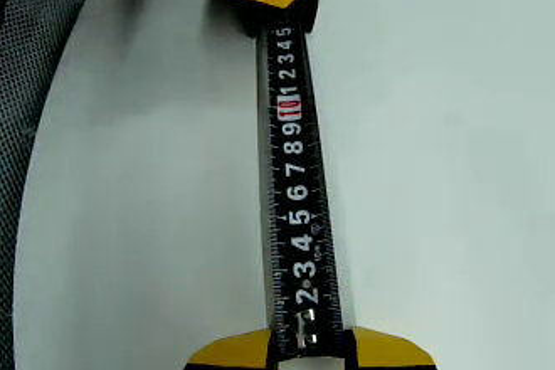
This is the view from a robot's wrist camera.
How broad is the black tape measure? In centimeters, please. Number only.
2.1
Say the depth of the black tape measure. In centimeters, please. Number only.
11.9
